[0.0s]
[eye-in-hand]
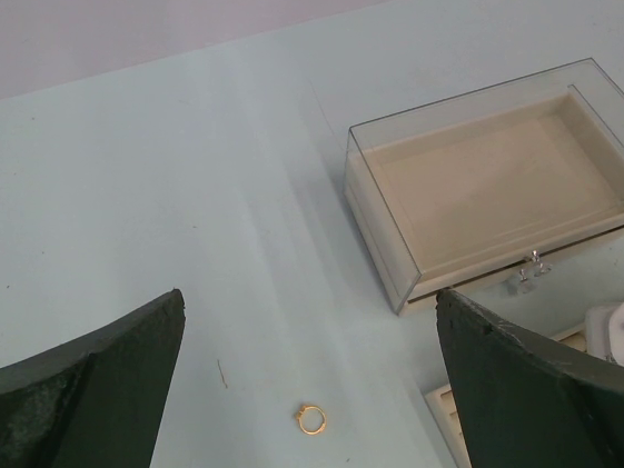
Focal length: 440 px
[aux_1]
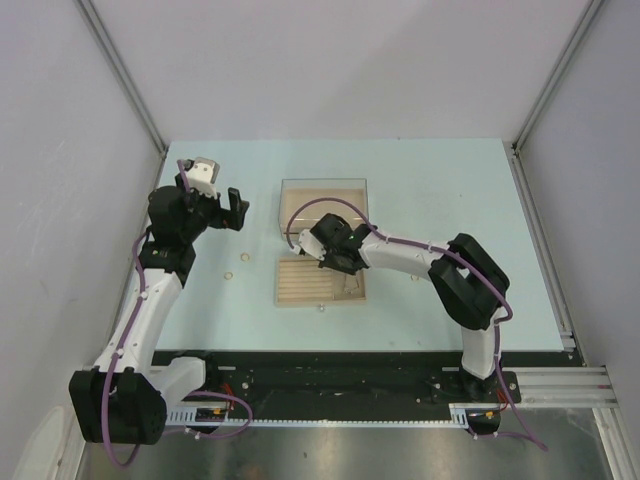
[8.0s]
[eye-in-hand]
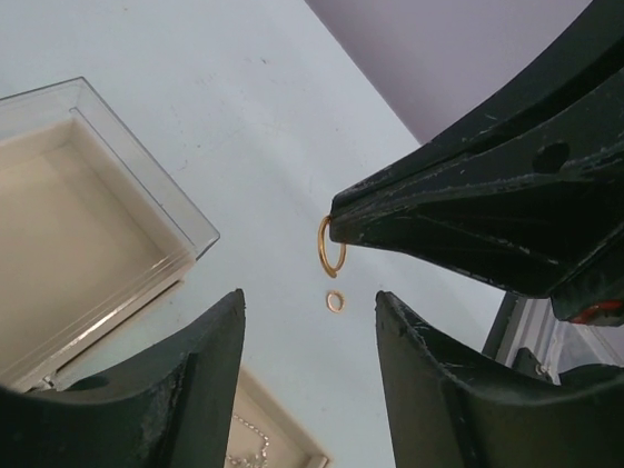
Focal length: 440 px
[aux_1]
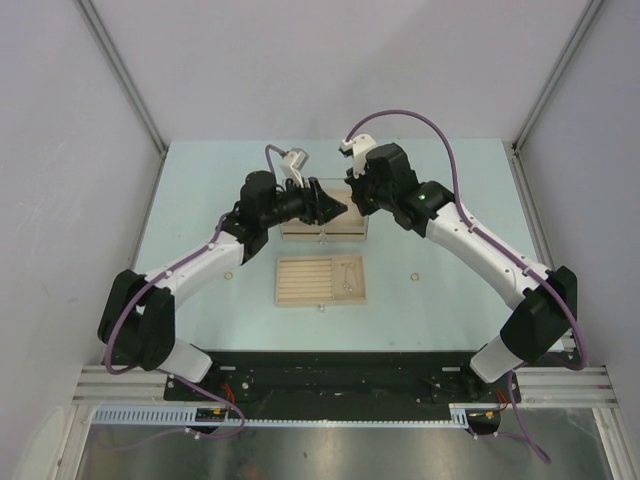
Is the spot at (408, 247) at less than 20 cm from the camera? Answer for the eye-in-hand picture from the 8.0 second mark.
Yes.
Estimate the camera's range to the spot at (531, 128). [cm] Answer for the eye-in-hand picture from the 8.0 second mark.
I'd say 12.3 cm.
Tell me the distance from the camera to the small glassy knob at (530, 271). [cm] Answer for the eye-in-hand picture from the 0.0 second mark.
About 36.4 cm.
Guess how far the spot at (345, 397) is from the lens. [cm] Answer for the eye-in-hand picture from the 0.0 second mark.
It's 35.6 cm away.
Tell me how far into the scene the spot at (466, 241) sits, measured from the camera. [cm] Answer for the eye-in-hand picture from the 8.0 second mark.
It's roughly 15.4 cm from the lens.
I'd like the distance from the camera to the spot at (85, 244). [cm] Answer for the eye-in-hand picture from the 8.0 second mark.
Looks like 29.5 cm.
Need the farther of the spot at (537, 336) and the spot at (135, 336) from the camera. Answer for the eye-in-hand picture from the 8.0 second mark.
the spot at (537, 336)
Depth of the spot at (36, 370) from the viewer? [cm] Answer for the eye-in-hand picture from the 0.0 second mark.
About 8.1 cm from the camera.
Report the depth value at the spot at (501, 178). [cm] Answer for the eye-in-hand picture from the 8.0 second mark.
11.9 cm.
